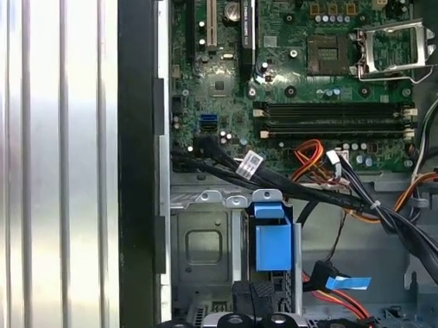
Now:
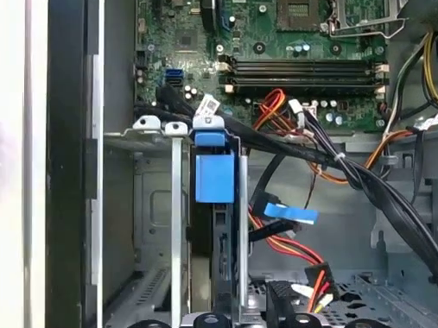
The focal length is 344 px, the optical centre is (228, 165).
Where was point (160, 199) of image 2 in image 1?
[195, 239]
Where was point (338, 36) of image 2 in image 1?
[367, 80]
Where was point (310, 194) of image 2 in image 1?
[340, 231]
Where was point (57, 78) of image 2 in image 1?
[128, 160]
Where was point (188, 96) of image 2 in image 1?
[224, 141]
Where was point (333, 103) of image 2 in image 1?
[363, 145]
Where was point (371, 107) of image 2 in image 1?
[399, 148]
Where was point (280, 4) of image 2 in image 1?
[310, 49]
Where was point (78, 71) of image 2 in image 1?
[147, 153]
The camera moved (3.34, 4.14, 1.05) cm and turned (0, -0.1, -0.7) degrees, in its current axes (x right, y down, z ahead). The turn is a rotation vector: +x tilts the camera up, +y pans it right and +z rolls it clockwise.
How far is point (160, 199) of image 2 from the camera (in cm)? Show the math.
Match in image 1: (195, 239)
Lens distortion: small
Corrected for the turn = (195, 239) rotated by (0, 0.1, 0.7) degrees = (195, 239)
Disparity in y = 239 − 199 = 40 px
Pixels from centre = 239 − 165 = 74 px
Depth = (focal length × move down − pixels from centre × move ahead) ÷ disparity = (344 × 4.14 − 74 × 1.05) ÷ 40 = (1424.16 − 77.7) ÷ 40 = 1346.46 ÷ 40 = 33.7 cm
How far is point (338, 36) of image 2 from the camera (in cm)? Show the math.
Match in image 1: (367, 80)
Lens distortion: small
Corrected for the turn = (367, 80) rotated by (0, 0.1, 0.7) degrees = (369, 82)
Disparity in y = 82 − 36 = 46 px
Pixels from centre = 82 − 165 = -83 px
Depth = (focal length × move down − pixels from centre × move ahead) ÷ disparity = (344 × 4.14 − (-83) × 1.05) ÷ 46 = (1424.16 − (-87.15)) ÷ 46 = 1511.31 ÷ 46 = 32.9 cm
